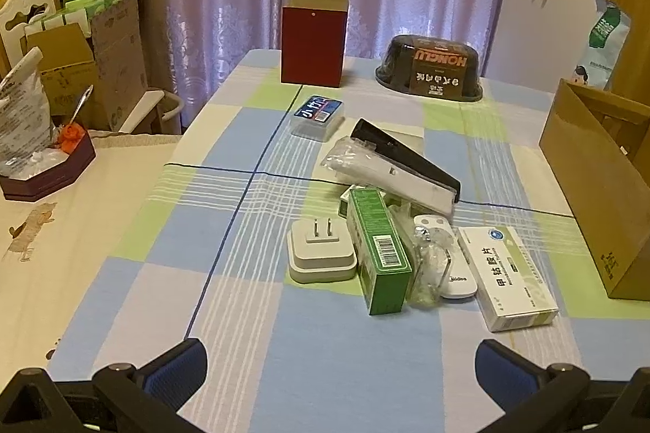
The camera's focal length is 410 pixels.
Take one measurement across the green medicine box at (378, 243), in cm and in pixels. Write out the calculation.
Real size ≈ 12.4 cm
Endpoints: (366, 187), (394, 312)
Size in the image = √((394 - 366)² + (312 - 187)²) = 128 px
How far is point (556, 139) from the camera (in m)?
0.557
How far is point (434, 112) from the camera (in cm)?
66.4
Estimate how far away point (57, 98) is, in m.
0.951
